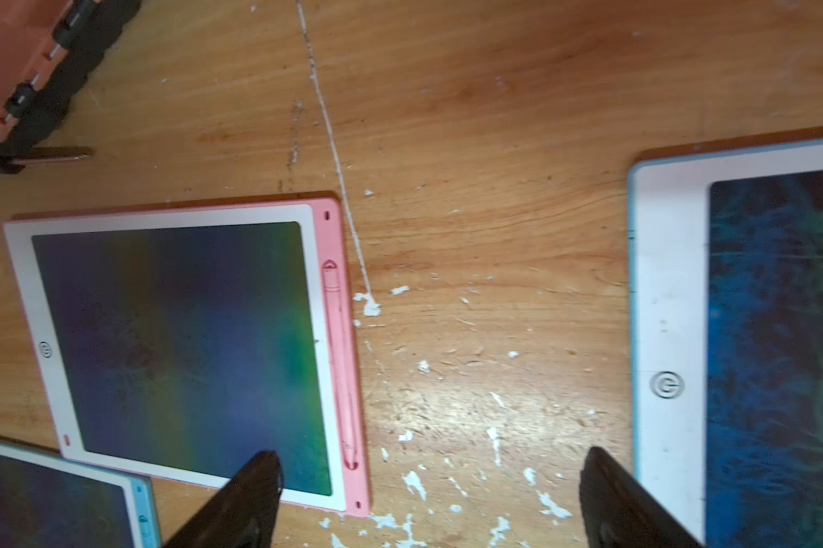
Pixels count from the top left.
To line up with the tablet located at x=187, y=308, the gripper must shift left.
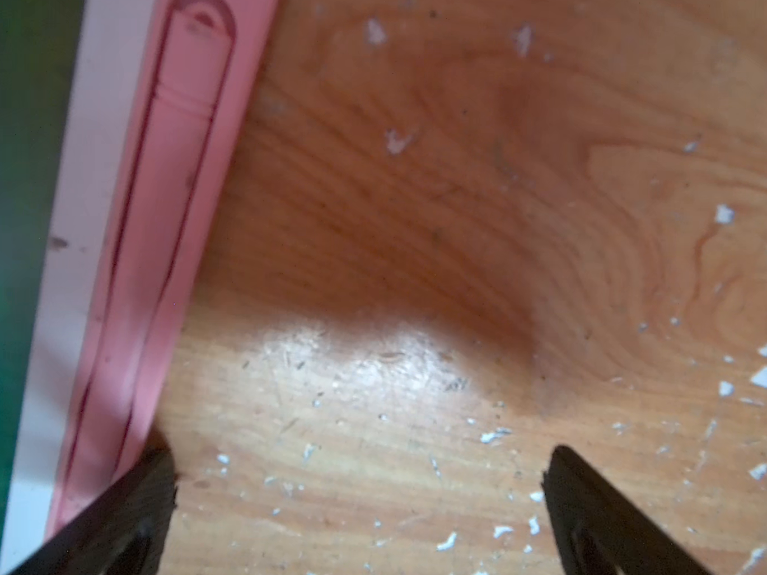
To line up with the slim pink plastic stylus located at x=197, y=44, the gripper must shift left.
